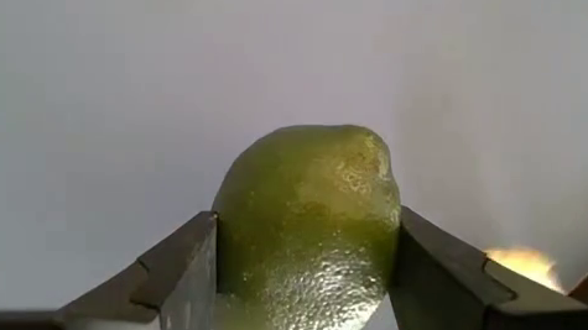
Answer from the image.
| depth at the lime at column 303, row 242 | 9.0 cm |
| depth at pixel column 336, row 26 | 20.0 cm |
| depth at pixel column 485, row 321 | 6.6 cm |
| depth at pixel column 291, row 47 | 19.8 cm |
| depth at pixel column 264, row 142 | 10.2 cm |
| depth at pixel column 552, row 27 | 21.7 cm |
